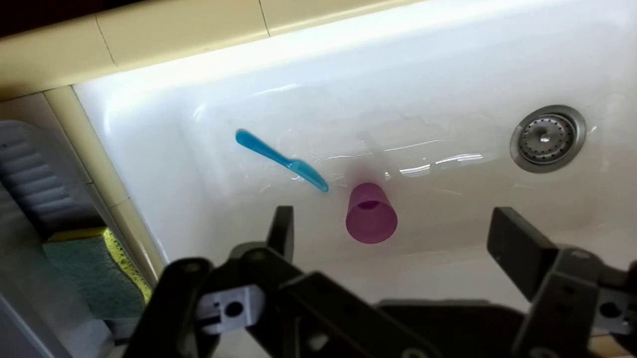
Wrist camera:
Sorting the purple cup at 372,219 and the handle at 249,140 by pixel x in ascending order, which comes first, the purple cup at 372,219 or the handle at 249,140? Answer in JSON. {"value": "the handle"}
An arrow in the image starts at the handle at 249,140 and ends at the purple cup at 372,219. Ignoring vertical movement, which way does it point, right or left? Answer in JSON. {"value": "right"}
